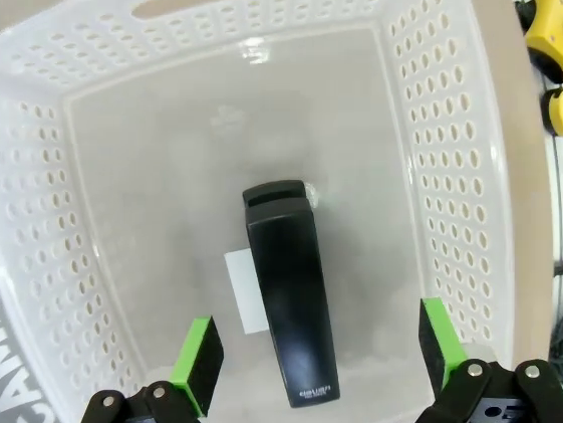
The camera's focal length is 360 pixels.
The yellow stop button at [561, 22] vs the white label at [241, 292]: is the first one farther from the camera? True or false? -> True.
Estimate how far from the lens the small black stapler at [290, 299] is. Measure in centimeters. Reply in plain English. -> The small black stapler at [290, 299] sits about 15.9 centimetres away.
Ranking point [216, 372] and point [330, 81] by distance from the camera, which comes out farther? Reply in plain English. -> Point [330, 81].
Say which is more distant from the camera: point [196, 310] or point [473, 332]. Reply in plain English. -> Probably point [196, 310].
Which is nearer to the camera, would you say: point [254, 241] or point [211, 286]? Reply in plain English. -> Point [254, 241] is closest.
